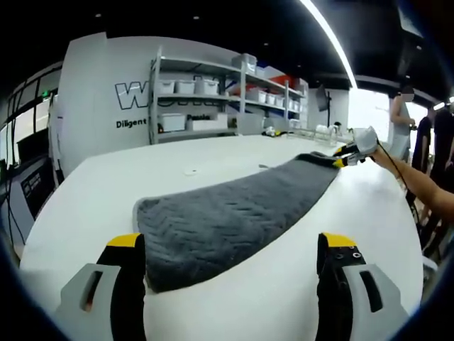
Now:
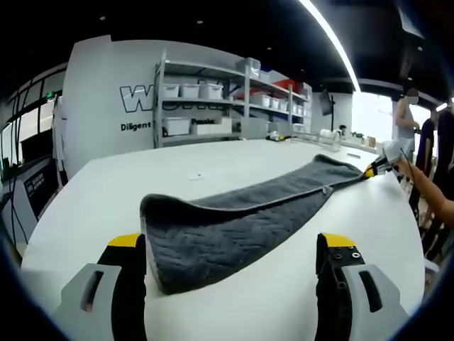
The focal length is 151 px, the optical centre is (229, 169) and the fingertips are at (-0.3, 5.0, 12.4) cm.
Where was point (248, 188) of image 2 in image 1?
[242, 183]
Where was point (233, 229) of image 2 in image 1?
[224, 226]
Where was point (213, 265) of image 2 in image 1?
[202, 262]
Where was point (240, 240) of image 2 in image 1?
[231, 237]
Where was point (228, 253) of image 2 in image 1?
[218, 251]
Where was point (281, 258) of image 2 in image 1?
[274, 255]
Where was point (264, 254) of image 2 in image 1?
[256, 251]
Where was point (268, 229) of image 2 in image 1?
[260, 225]
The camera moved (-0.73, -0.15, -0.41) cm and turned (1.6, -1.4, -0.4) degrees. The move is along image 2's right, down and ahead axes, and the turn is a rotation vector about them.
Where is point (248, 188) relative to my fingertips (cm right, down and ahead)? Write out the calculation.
Match in image 1: (242, 183)
Lens distortion: small
Corrected for the turn = (242, 183) rotated by (-1.6, 1.4, 0.4) degrees = (246, 187)
Parallax in x = 246 - 248 = -2 px, too small to triangulate
Estimated depth ≈ 32.5 cm
Right of the camera = (x - centre x) × depth / focal length = (248 - 229) × 32.5 / 151 = 4.1 cm
Down from the camera = (y - centre y) × depth / focal length = (188 - 169) × 32.5 / 151 = 4.1 cm
From the fingertips = (right, down, depth) - fingertips = (4.1, 4.1, 32.5) - (-0.3, 5.0, 12.4) = (4.4, -0.9, 20.1) cm
Between the fingers? no
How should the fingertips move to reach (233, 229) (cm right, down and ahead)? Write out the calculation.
Match in image 1: (224, 226)
Lens distortion: small
Corrected for the turn = (224, 226) rotated by (-1.6, 1.4, 0.4) degrees = (227, 231)
Parallax in x = 227 - 233 = -6 px, too small to triangulate
Estimated depth ≈ 19.0 cm
Right of the camera ≈ 0.4 cm
Down from the camera ≈ 8.0 cm
From the fingertips = (right, down, depth) - fingertips = (0.4, 8.0, 19.0) - (-0.3, 5.0, 12.4) = (0.7, 3.0, 6.6) cm
Between the fingers? no
